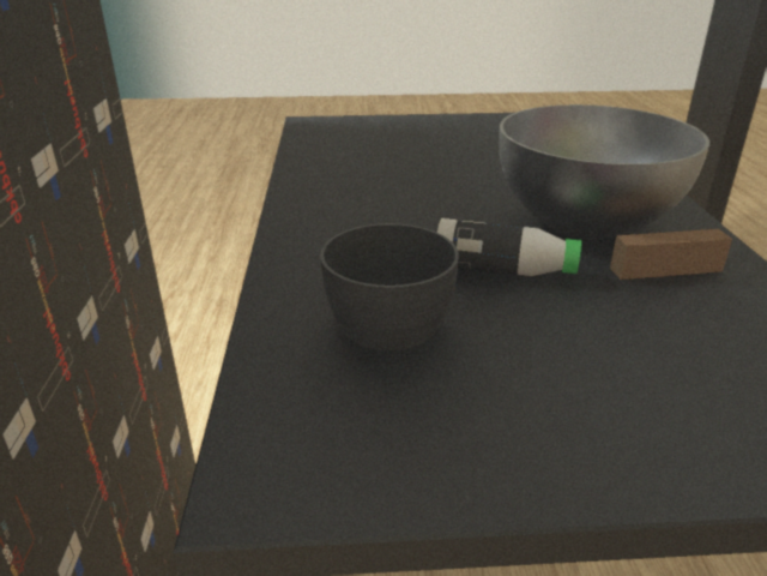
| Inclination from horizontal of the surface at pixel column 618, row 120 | 86 deg |
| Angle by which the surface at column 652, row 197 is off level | 76 deg |
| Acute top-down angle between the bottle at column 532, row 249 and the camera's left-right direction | 15 deg |
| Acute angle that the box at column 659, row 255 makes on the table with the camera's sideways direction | 8 deg |
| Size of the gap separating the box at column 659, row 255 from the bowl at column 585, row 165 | 21 millimeters |
